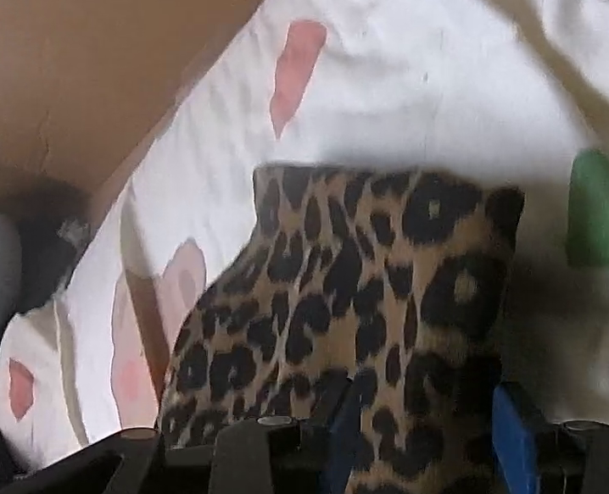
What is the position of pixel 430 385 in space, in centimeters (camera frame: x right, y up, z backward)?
(3.2, -3.6, -16.0)

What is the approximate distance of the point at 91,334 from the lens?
613 mm

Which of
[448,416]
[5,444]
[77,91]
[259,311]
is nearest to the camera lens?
[448,416]

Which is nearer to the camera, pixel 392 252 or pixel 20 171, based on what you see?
pixel 392 252

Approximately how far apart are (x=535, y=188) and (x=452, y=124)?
0.059 meters

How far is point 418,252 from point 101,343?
1.549ft

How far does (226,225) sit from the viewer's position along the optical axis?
0.398m

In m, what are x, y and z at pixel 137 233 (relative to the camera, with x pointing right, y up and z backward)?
(-0.149, 0.012, -0.550)

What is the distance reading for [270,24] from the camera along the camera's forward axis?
414 mm

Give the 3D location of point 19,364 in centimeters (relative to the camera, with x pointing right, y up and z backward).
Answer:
(-35.9, -14.1, -71.8)

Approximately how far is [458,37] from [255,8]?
283mm

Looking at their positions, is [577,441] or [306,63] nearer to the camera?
[577,441]

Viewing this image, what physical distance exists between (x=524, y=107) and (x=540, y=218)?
0.041m

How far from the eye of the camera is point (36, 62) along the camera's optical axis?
576mm

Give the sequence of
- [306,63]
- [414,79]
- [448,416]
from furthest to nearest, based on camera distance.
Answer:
[306,63] > [414,79] > [448,416]

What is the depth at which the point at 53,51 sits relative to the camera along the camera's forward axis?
554 millimetres

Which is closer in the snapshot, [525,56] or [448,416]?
[448,416]

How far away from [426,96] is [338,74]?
7.8cm

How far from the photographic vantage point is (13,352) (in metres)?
0.726

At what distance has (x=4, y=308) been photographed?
77.4cm

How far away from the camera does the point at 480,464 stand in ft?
0.521

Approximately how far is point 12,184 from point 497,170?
2.540ft

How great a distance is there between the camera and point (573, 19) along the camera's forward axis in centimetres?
18.9
